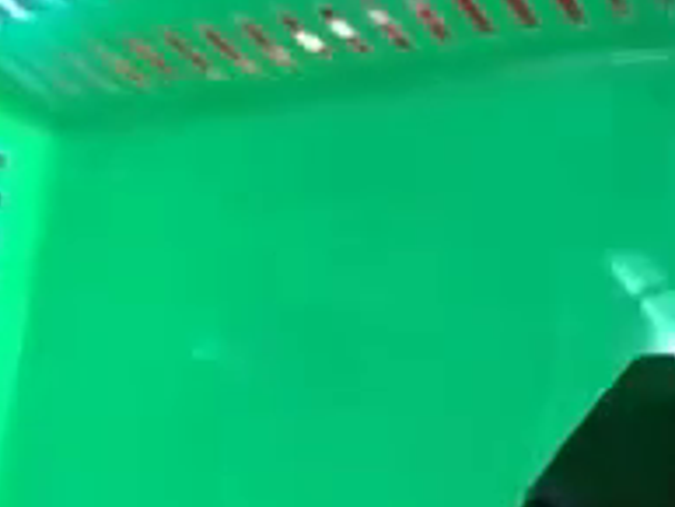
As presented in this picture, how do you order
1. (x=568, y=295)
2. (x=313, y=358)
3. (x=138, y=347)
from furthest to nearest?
(x=138, y=347), (x=313, y=358), (x=568, y=295)

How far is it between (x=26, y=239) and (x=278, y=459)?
6.9 cm

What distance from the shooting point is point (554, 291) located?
16.3 cm

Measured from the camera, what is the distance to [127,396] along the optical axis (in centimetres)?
20.4

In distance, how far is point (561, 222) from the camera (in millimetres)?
167

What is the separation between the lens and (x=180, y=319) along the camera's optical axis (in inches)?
7.96

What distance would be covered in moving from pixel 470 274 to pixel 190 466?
5.6 cm

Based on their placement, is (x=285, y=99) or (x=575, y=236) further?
(x=285, y=99)

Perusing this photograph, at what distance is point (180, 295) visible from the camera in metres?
0.204

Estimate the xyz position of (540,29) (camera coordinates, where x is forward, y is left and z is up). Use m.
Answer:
(0.174, -0.031, 0.035)

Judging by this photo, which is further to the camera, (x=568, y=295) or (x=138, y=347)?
(x=138, y=347)

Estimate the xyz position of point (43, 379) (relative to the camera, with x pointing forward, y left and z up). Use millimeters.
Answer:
(215, 49, -22)

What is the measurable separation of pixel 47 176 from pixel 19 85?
0.018m

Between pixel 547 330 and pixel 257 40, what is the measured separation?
6.9 centimetres

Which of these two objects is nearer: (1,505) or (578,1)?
(578,1)

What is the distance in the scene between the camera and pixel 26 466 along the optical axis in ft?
0.694

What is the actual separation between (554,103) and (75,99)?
0.089 m

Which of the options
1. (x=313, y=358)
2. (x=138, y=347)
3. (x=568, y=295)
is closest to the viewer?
(x=568, y=295)

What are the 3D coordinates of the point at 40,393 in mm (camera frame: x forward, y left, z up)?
(214, 49, -24)

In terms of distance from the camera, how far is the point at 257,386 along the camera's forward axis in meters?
0.189

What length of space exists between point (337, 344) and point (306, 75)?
4.6cm

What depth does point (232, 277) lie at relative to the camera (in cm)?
19.9

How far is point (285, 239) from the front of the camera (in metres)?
0.195
